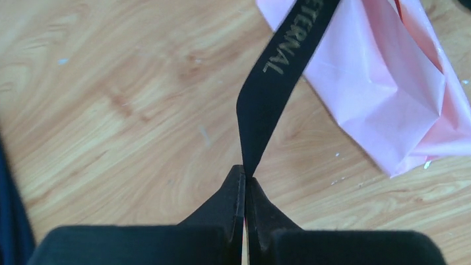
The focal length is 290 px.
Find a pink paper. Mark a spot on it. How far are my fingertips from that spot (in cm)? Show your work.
Where the fingertips would meet: at (247, 179), depth ≈ 14.9 cm
Pink paper: at (380, 73), depth ≈ 20.1 cm
Forward = object depth − fingertip depth = 20.1 − 14.9 = 5.2 cm
Right of the fingertips ≈ 9.4 cm
Down from the fingertips ≈ -6.9 cm
Straight-line distance = √(forward² + right² + down²) = √(5.2² + 9.4² + (-6.9)²) = 12.8 cm
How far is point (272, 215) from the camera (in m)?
0.089
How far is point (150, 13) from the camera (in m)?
0.264
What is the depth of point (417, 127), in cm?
19.1
